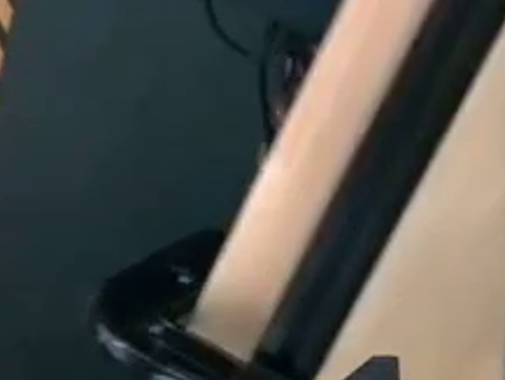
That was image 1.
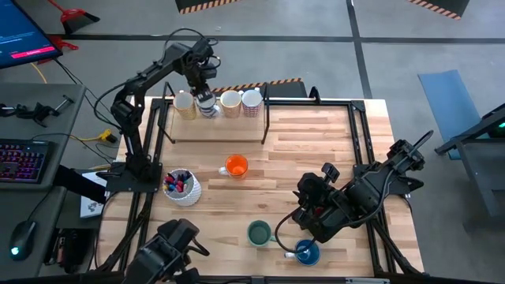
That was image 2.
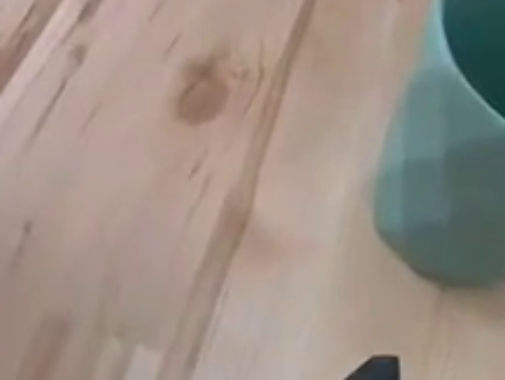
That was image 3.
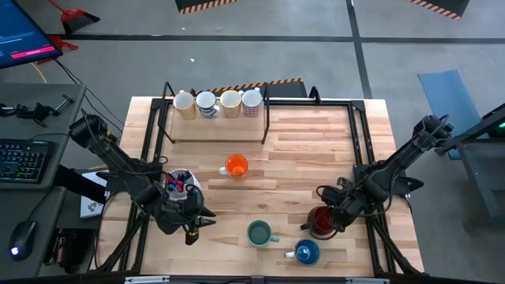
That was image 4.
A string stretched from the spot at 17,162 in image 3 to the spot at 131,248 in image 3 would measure 5.1 cm.
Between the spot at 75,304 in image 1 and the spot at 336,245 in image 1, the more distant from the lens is the spot at 75,304 in image 1.
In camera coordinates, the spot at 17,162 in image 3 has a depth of 28.9 cm.
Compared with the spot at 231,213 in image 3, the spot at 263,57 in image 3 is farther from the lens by 4.6 cm.
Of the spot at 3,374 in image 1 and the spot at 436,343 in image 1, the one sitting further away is the spot at 3,374 in image 1.
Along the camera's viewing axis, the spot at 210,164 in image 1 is 107.2 cm out.
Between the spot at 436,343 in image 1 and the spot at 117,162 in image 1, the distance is 94.8 cm.
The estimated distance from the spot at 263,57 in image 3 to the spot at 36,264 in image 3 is 13.2 cm.
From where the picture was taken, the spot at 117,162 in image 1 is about 111.7 cm away.
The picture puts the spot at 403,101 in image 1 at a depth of 21.5 cm.
